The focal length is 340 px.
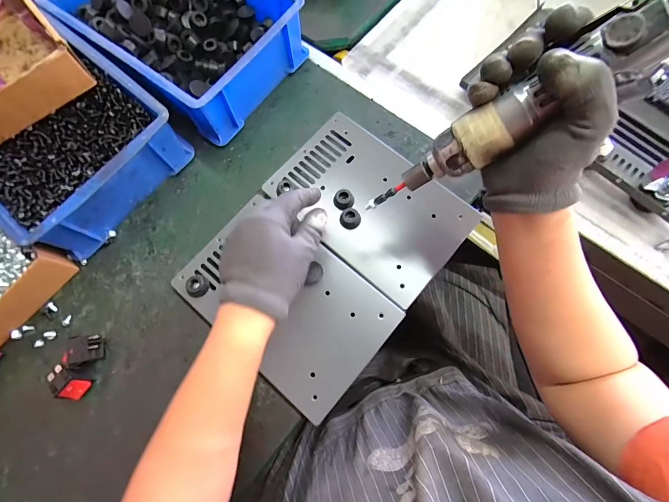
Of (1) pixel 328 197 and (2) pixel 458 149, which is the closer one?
(2) pixel 458 149

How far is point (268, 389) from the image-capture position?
1.208 feet

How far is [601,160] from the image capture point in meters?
0.416

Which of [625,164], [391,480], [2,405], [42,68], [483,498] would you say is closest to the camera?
[483,498]

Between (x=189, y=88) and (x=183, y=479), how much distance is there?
43.2 centimetres

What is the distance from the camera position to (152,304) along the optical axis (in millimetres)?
403

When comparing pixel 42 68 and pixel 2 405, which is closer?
pixel 42 68

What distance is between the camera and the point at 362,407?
1.495 feet

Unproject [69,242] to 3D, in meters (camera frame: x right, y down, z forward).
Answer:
(-0.307, -0.010, 0.393)

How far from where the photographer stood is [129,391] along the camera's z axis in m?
0.373

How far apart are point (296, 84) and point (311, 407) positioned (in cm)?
42.1

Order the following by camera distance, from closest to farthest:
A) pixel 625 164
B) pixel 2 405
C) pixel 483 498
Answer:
1. pixel 483 498
2. pixel 2 405
3. pixel 625 164

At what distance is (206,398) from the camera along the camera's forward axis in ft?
0.863

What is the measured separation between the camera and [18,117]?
362 mm

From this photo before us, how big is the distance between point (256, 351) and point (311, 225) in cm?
12.2

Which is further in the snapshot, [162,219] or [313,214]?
[162,219]

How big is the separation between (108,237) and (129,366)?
0.163 metres

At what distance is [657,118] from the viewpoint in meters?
0.433

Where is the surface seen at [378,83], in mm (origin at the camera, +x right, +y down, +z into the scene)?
(63, -239, 485)

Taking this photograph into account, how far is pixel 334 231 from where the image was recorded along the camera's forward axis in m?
0.418

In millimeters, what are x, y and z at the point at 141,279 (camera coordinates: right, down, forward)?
(-235, 35, 413)

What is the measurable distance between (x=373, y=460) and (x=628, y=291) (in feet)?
1.235

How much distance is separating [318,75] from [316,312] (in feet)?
1.106
